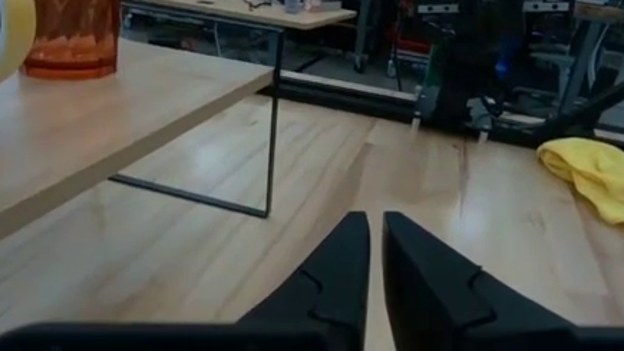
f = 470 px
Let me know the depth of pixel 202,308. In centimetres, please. 34.4 cm
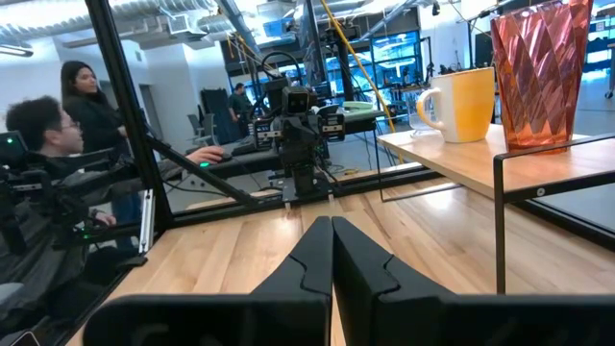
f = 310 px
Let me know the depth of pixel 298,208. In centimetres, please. 75.0 cm
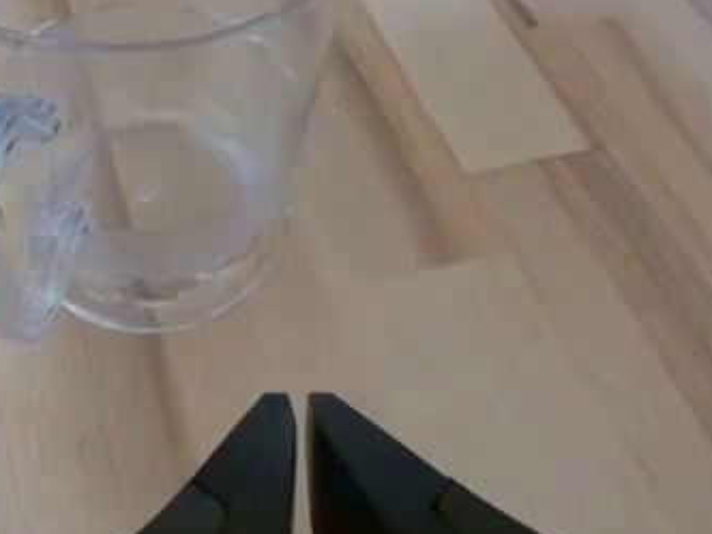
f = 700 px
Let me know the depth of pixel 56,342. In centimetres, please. 15.0 cm
